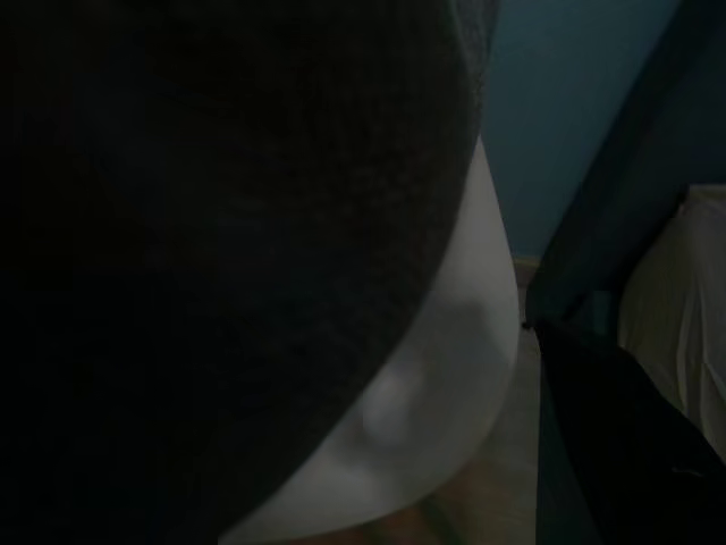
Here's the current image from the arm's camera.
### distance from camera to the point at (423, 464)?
around 272 millimetres

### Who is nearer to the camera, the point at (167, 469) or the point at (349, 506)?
the point at (167, 469)

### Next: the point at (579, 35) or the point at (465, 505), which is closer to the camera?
the point at (579, 35)

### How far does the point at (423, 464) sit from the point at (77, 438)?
around 246 millimetres

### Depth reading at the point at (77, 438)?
around 57 millimetres

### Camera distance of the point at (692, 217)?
around 458 millimetres

